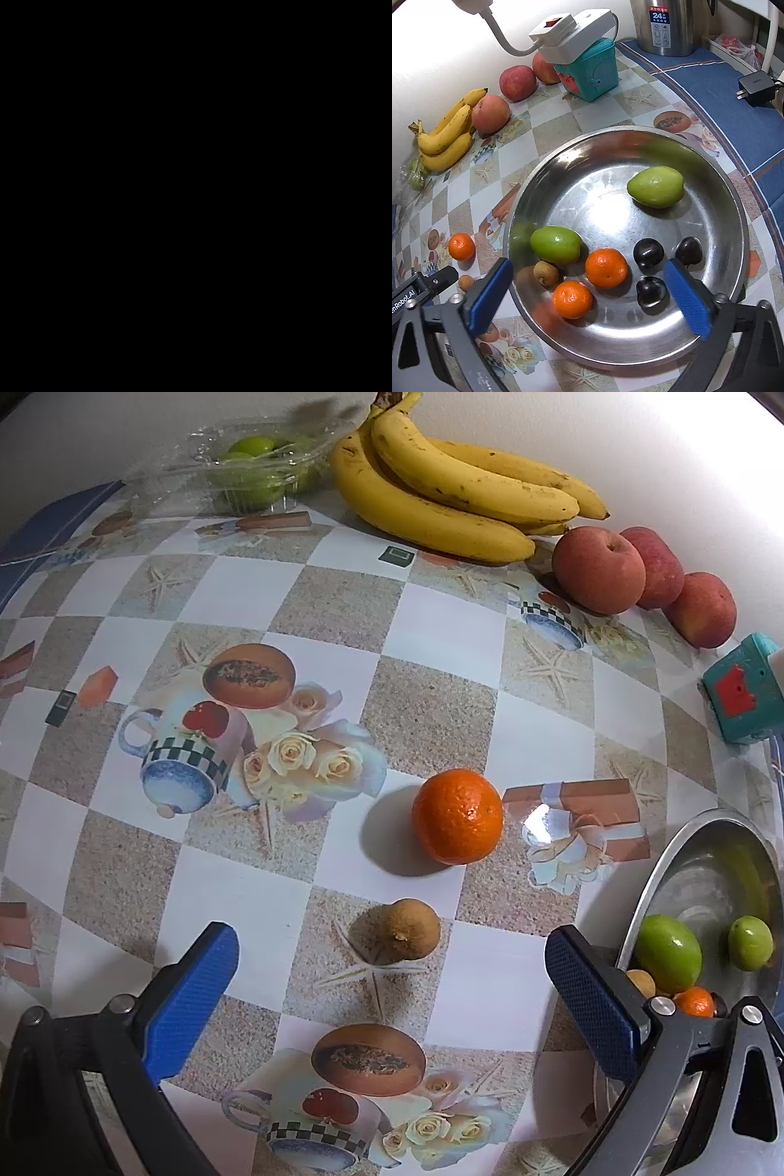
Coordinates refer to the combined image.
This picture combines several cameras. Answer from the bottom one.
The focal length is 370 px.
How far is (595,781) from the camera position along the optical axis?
7.53 inches

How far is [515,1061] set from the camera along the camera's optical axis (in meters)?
0.141

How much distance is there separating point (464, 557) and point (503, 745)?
0.154 m

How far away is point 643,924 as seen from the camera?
154 millimetres

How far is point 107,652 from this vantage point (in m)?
0.177

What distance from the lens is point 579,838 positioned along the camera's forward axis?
18.0 centimetres

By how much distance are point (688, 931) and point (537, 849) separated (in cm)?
10.7

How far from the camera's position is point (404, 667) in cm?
19.3

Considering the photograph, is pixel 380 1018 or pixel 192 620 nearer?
pixel 380 1018

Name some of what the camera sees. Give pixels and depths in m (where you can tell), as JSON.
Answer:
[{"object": "bananas", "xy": [461, 482]}, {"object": "apples", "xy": [600, 570], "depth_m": 0.197}, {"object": "patterned desk", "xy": [335, 603], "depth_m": 0.201}, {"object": "small brown fruit", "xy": [396, 931], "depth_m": 0.136}]

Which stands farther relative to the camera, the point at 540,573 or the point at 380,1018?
the point at 540,573

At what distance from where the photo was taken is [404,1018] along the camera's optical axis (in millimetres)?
143

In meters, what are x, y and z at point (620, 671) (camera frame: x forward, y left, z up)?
(0.222, -0.165, 0.085)

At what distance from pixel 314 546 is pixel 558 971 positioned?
27.7cm

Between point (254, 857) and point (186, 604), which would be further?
point (186, 604)

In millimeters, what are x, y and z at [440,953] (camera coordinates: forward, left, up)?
(156, -22, -77)

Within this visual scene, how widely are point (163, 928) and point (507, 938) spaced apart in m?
0.166

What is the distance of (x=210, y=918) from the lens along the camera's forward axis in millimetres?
146
